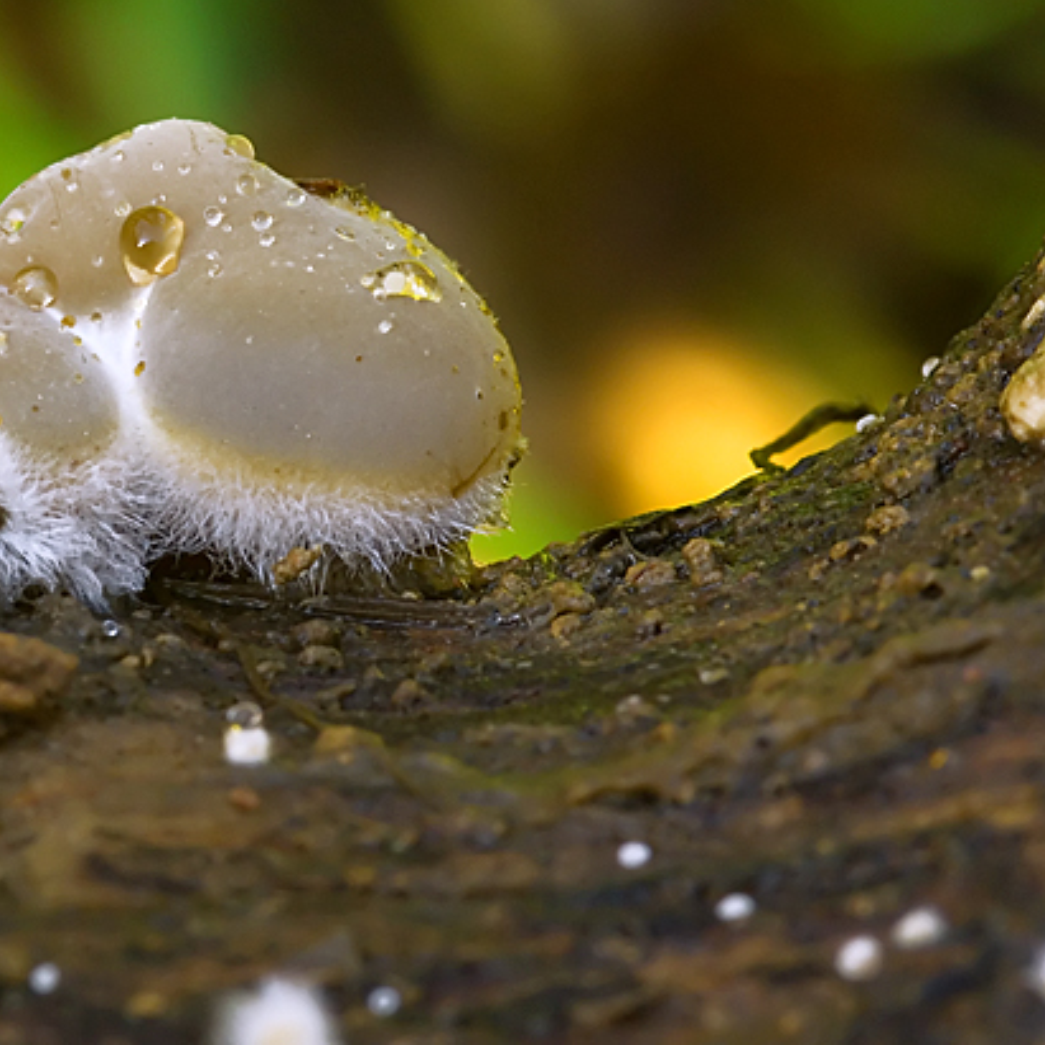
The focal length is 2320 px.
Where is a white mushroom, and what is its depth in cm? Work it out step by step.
Position in the image: (260, 349)
Edge pixels: (16, 191), (499, 502)
Size in pixels = √((499 - 16)² + (502 - 191)²) = 574 px
Physical size ≈ 1.3 cm
Depth = focal length × physical size / size in pixels = 2320 × 1.3 / 574 = 5.3 cm
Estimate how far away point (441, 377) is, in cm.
5.0
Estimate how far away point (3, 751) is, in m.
0.04
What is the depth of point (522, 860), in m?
0.04
